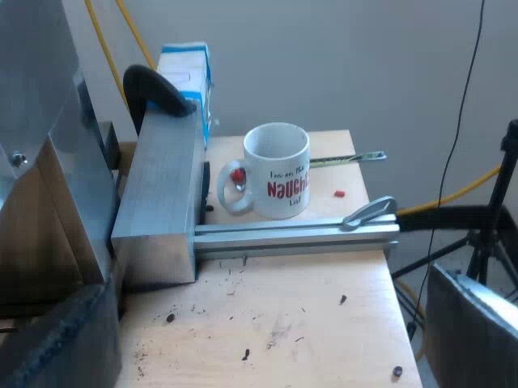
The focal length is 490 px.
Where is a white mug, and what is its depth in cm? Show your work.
Location: (280, 174)
Edges: (262, 215), (264, 124)
Span in pixels = sqrt((264 - 262)**2 + (215 - 124)**2) = 91 px
True span ~ 11.8 cm
Distance = focal length * true span / span in pixels = 490 * 11.8 / 91 = 63.5 cm
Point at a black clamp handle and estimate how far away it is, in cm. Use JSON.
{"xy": [158, 90], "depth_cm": 69.5}
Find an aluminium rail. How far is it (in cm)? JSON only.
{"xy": [296, 231], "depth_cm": 58.3}
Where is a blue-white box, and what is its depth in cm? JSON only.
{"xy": [185, 69], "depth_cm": 81.0}
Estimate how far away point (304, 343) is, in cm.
49.8
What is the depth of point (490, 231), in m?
1.050
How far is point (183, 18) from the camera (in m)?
1.180
